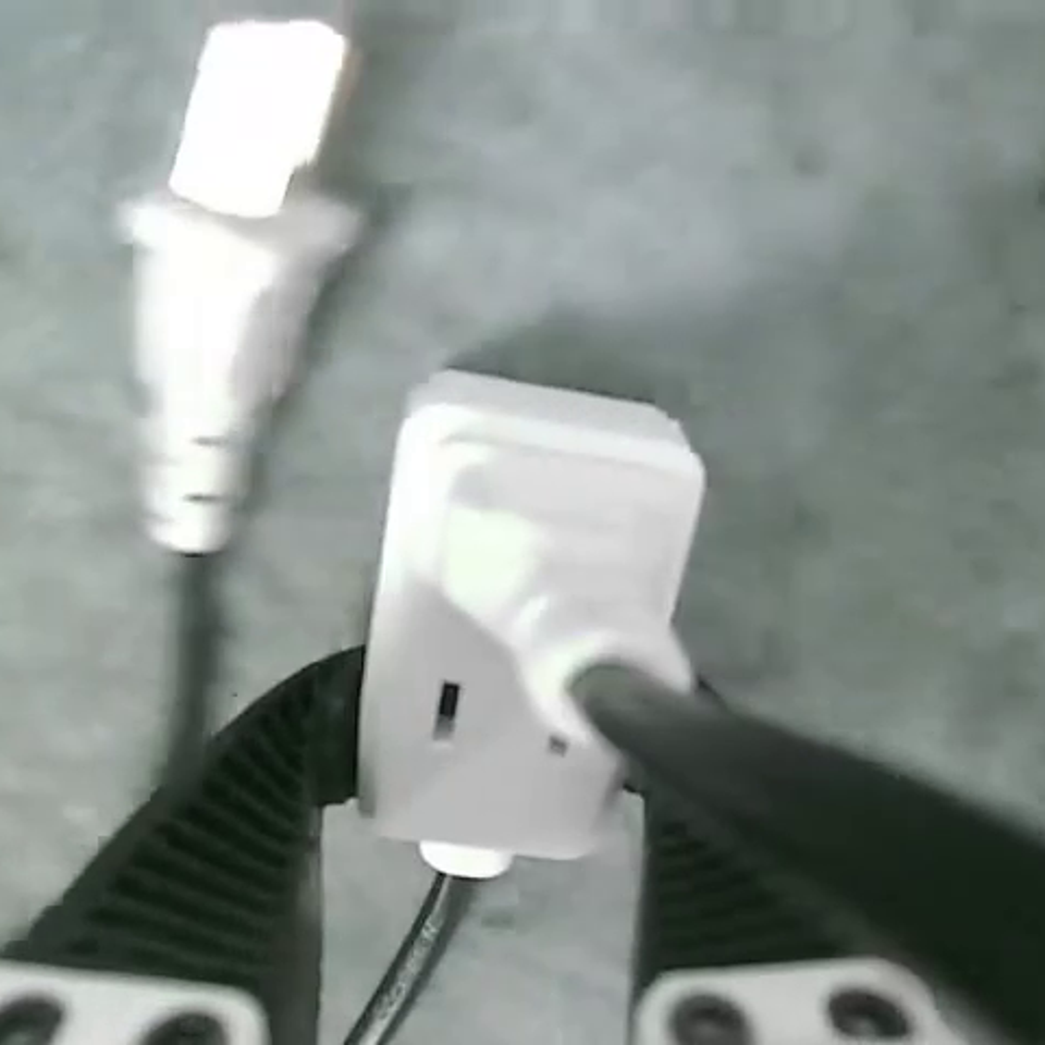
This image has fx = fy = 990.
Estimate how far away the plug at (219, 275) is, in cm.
11.9
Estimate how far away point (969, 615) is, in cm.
13.0
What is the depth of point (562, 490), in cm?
9.8
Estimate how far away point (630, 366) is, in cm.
12.2
